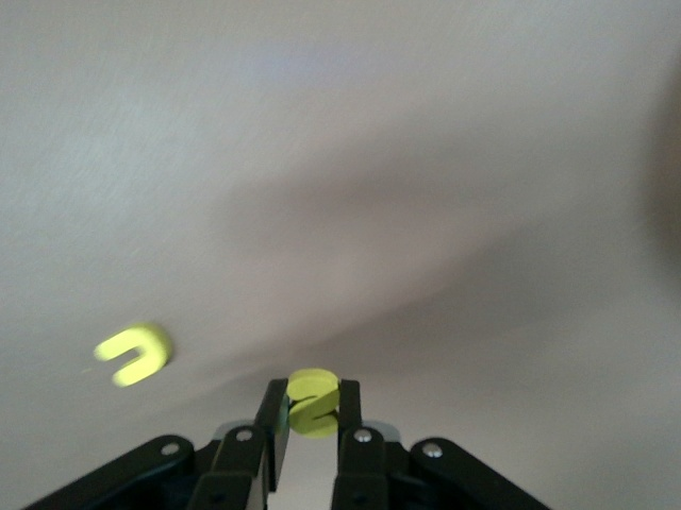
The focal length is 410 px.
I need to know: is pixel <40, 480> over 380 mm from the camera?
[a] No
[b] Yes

[a] No

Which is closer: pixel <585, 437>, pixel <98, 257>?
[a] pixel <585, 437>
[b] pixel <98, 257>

[b] pixel <98, 257>

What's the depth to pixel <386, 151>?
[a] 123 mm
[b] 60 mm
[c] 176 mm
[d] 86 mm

[c] 176 mm

